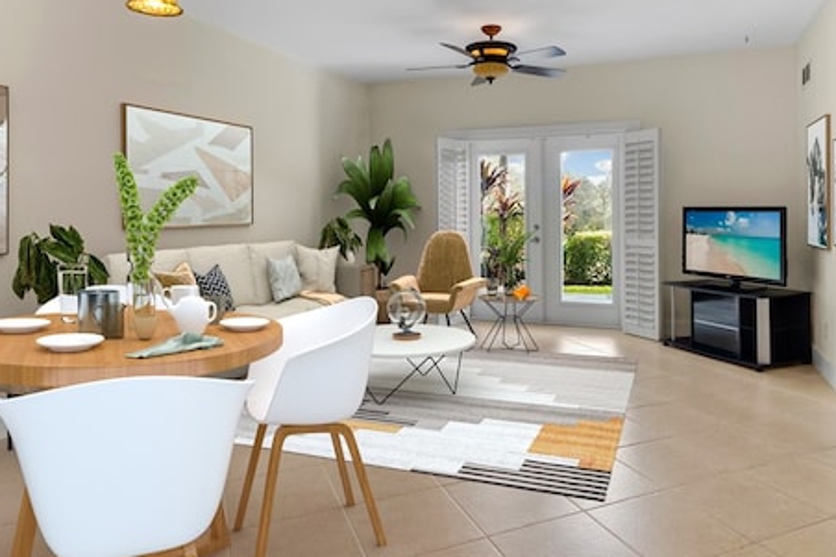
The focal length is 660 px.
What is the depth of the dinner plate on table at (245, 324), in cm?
227.7
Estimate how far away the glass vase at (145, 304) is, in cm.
204.1
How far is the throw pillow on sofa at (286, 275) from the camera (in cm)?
514.8
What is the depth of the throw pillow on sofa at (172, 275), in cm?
401.2
